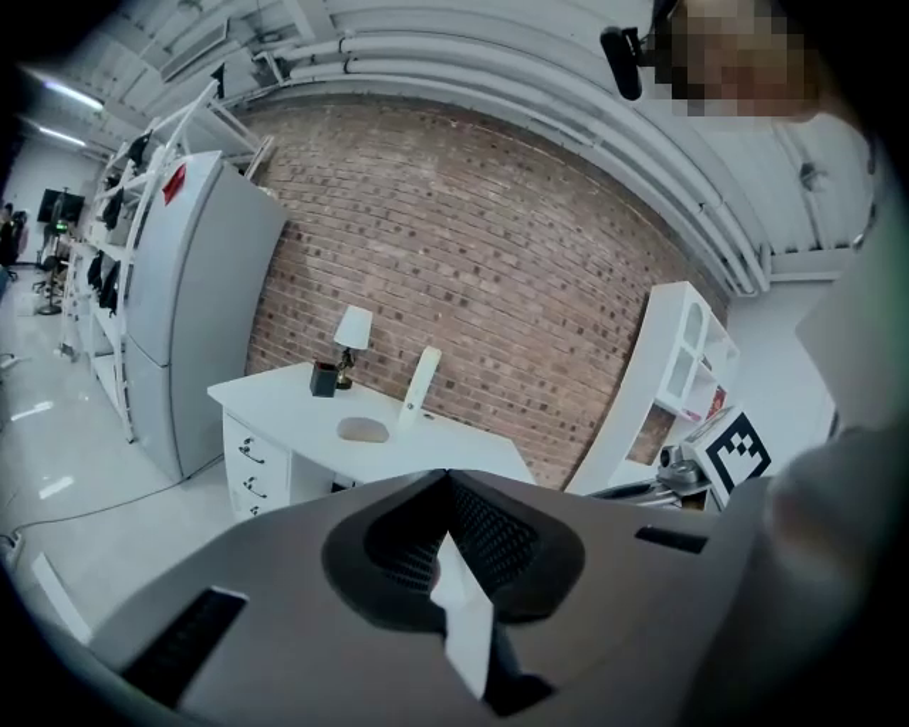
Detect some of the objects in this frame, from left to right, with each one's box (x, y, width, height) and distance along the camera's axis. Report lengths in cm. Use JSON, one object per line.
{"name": "black pen holder", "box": [310, 362, 28, 36], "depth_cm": 77.4}
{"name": "white desk lamp", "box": [334, 305, 38, 85], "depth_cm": 88.4}

